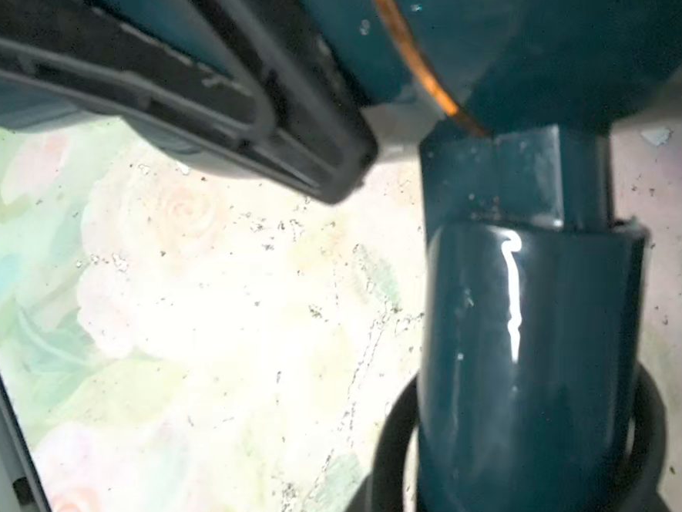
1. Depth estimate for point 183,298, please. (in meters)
Point 183,298 sits about 0.286 m away.
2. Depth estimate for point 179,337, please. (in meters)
Point 179,337 sits about 0.283 m away.
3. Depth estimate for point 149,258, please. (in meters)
Point 149,258 sits about 0.299 m away.
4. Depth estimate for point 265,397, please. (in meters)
Point 265,397 sits about 0.258 m away.
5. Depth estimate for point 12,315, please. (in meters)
Point 12,315 sits about 0.325 m away.
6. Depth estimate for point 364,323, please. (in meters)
Point 364,323 sits about 0.245 m away.
